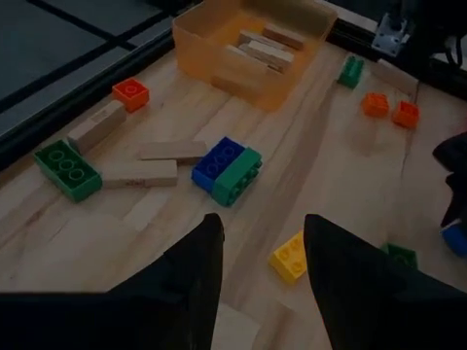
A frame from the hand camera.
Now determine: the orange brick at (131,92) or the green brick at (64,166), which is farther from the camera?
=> Farther: the orange brick
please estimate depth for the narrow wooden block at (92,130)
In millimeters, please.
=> Estimated at 341mm.
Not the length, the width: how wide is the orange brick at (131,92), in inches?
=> Maybe 1.5in.
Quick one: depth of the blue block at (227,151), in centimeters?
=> Somewhere near 35.5cm.
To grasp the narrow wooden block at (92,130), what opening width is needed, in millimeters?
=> The narrow wooden block at (92,130): about 26mm.
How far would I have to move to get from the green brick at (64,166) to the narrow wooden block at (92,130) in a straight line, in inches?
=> Approximately 2.0in.
